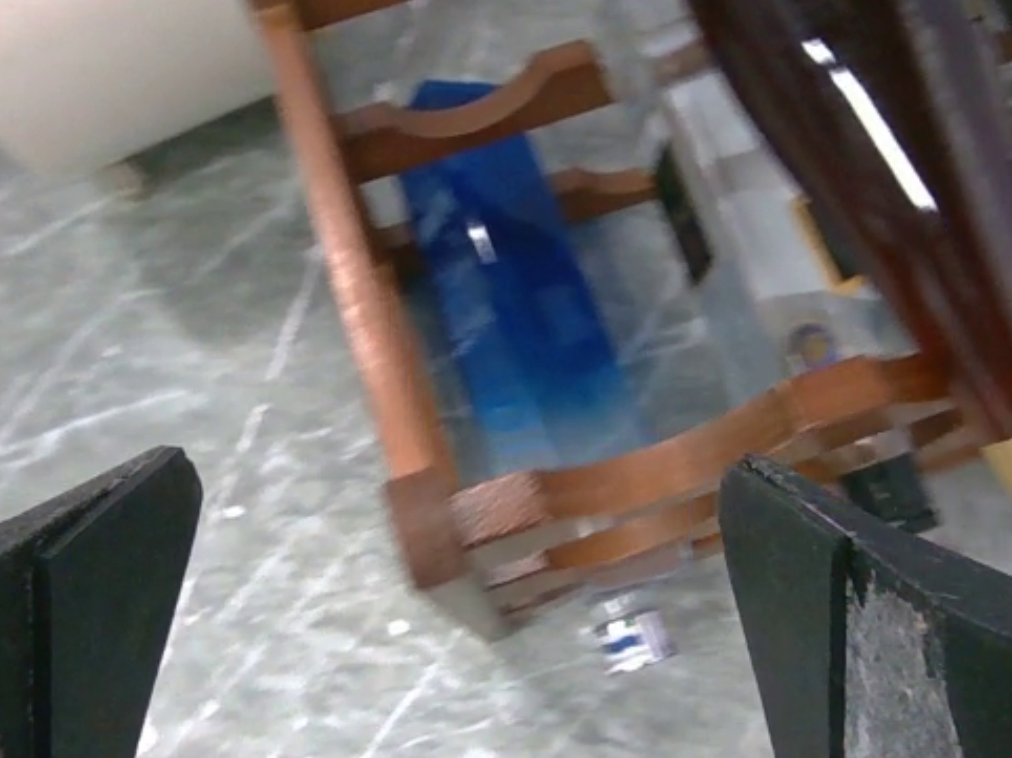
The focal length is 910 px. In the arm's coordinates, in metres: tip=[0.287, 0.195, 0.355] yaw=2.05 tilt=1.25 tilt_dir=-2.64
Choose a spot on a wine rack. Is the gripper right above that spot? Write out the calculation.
Wine rack: at (509, 538)
Spot straight below the gripper: (499, 566)
Gap right in the picture: about 0.003 m
Gap up in the picture: about 0.005 m
Picture right, in the arm's axes = (cos(yaw), sin(yaw)) = (cos(2.05), sin(2.05)) = (-0.461, 0.887)
Picture up, in the arm's axes = (-sin(yaw), cos(yaw)) = (-0.887, -0.461)
Move = gap right * picture right + gap up * picture up = 0.003 * (-0.461, 0.887) + 0.005 * (-0.887, -0.461) = (-0.006, 0.000) m
Target = tip + move = (0.287, 0.195) + (-0.006, 0.000) = (0.281, 0.195) m
Distance to move = sqrt((-0.006)^2 + 0.000^2) = 0.006 m
Lined up (within 0.02 m)? 0.006 < 0.02, so yes
